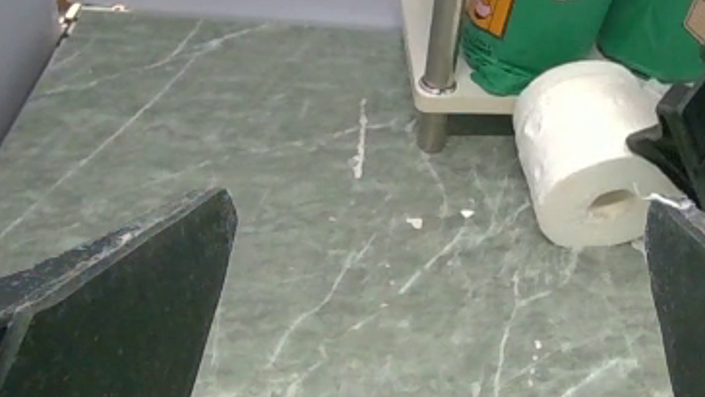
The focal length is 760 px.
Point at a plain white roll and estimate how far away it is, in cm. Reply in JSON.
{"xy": [578, 113], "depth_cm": 56.1}
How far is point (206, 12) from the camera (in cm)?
77.6
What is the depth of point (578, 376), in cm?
50.1
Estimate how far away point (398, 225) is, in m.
0.583
